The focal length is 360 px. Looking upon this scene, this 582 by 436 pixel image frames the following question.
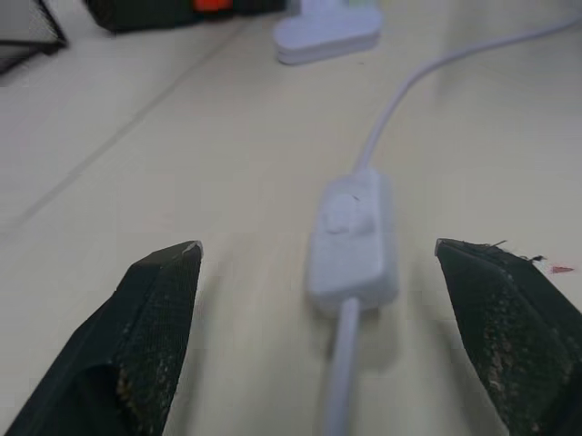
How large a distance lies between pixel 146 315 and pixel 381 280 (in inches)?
2.24

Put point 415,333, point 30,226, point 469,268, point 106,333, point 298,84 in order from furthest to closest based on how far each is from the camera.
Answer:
1. point 298,84
2. point 30,226
3. point 415,333
4. point 469,268
5. point 106,333

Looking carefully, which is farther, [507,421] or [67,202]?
[67,202]

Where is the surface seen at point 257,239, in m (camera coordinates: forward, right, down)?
(0.142, -0.013, 0.009)

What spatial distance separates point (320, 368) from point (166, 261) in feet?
0.184

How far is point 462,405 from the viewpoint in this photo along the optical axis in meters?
0.093

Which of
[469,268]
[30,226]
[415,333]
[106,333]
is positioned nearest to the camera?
[106,333]

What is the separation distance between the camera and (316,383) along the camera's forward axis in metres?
0.102

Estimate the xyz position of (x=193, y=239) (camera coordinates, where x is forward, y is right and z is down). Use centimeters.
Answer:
(14.8, -4.0, 0.9)

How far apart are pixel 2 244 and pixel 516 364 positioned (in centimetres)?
20.6

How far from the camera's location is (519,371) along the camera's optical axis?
0.066 meters

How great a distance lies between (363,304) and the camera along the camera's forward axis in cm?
9.9

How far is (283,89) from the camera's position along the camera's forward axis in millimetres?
226

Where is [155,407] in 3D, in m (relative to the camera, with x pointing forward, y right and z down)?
(0.068, -0.026, 0.036)

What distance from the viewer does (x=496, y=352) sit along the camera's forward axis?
0.073 m

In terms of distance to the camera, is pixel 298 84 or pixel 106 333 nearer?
pixel 106 333

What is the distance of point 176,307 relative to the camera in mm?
82

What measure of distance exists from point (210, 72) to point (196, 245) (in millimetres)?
193

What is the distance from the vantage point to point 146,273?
0.245 ft

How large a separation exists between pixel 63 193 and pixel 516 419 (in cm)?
20.9

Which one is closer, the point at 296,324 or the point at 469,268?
the point at 469,268

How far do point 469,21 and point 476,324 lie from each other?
0.245 metres

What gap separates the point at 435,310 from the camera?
11.1 cm
